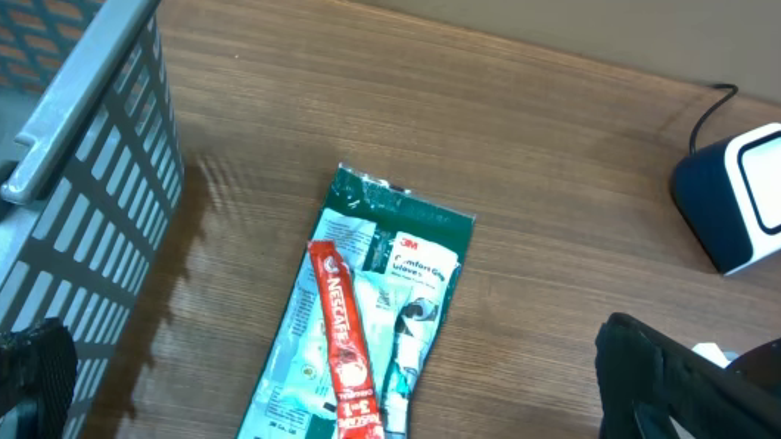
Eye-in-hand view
Gripper needs to go left or right to reach the grey lattice basket located at (x=30, y=159)? Left
Robot, how far are your fingertips from the green plastic packet located at (x=400, y=237) in centimeters? Approximately 34.0cm
How far forward, along the gripper's axis, is the grey lattice basket located at (x=30, y=159) from the tips of the jaws in centimeters? Approximately 6.6cm
